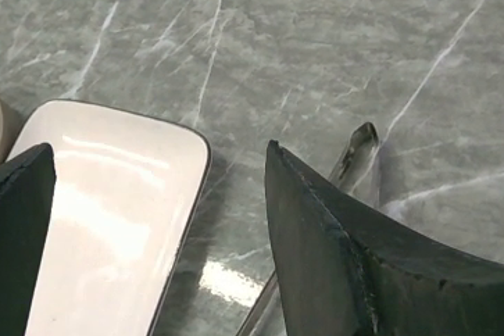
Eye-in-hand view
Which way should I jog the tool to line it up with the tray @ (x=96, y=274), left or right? Left
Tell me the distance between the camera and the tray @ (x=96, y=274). Approximately 36.9 centimetres
